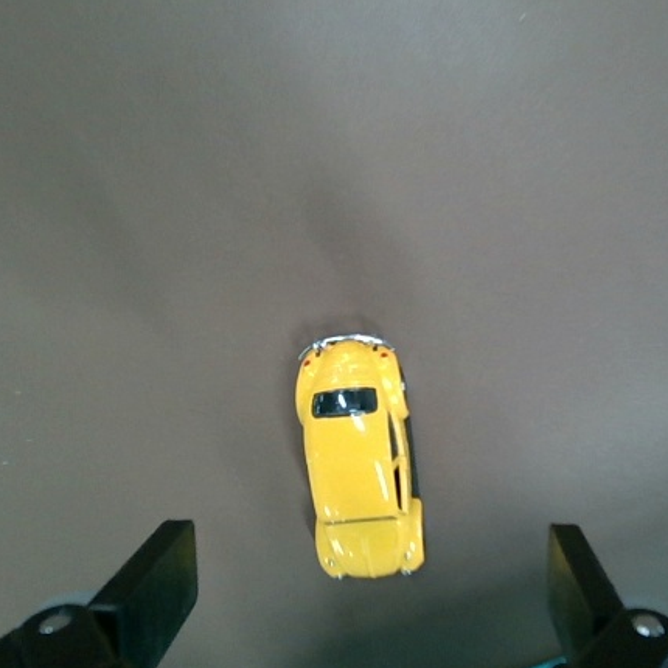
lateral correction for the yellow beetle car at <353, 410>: left
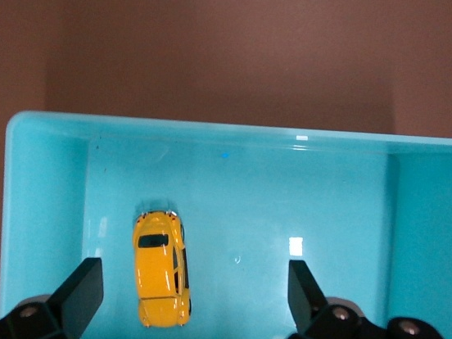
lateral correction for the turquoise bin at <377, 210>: right
